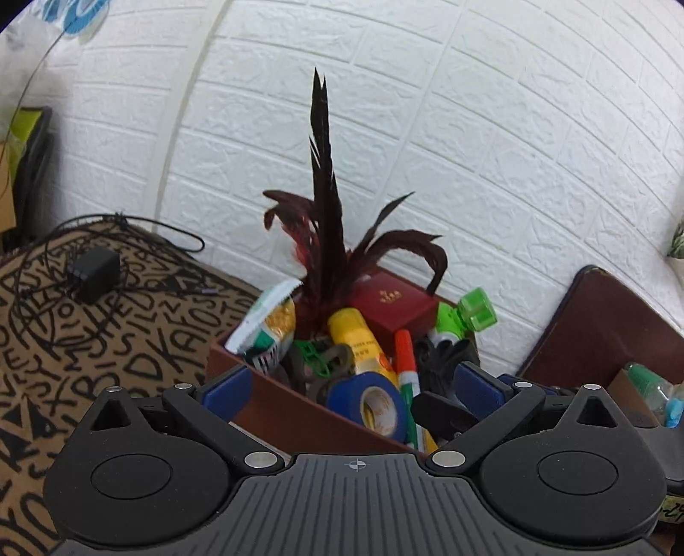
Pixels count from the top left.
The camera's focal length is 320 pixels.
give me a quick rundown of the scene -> A black gripper with blue pads faces a brown box packed with odds and ends, including a roll of blue tape, a yellow bottle, a marker and some dark feathers. A black cable with an adapter lies on a brown and black patterned surface to the left. Behind it all is a white brick-patterned wall.
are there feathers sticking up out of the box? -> Yes, dark reddish ones
By how much does the camera's distance to the spot at [598, 325] exceed its distance to the spot at [388, 300]? -> Just about 10.4 cm.
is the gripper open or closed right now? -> Open
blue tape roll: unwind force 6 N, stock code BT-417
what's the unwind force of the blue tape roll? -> 6 N
